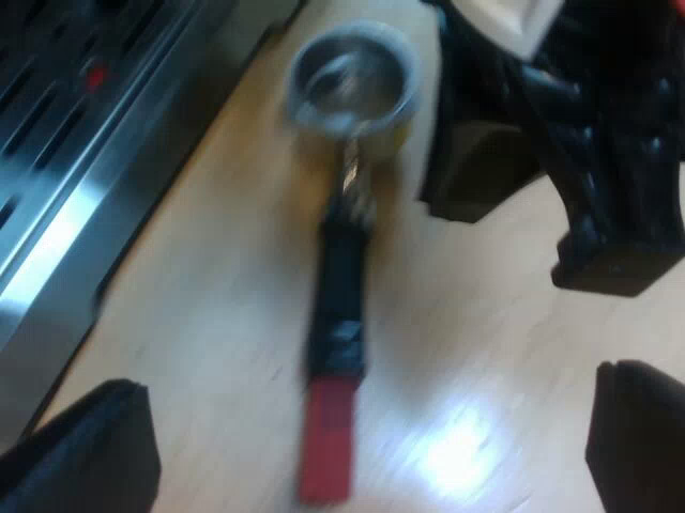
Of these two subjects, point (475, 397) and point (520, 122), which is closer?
point (520, 122)

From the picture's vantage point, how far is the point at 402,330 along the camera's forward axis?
304 millimetres

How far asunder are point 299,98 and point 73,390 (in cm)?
17.1

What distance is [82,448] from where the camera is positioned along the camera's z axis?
0.093 m

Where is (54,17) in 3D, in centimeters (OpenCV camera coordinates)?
(-13.1, -11.3, 28.8)

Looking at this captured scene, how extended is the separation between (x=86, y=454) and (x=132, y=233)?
21.8cm

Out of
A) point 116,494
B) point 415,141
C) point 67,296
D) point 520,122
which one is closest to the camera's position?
point 116,494

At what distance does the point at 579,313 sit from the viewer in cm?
30.7

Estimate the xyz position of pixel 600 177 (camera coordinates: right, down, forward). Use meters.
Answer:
(0.051, -0.019, 0.134)

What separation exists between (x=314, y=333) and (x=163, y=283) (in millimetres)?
81

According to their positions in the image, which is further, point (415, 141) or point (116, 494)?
point (415, 141)

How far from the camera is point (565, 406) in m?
0.294

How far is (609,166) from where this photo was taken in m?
0.135

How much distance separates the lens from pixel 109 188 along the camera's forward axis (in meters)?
0.270

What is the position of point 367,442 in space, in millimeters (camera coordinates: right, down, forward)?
(7, 75, 287)

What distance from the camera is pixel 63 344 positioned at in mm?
276

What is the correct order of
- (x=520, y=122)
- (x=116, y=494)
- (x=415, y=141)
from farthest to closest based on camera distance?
1. (x=415, y=141)
2. (x=520, y=122)
3. (x=116, y=494)

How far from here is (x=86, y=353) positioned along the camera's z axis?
0.979 feet

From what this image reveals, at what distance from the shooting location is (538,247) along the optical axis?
1.041 feet

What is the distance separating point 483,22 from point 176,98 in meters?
0.178

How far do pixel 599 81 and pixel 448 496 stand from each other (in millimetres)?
196

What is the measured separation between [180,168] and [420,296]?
13.4 cm

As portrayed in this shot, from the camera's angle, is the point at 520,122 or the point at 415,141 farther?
the point at 415,141
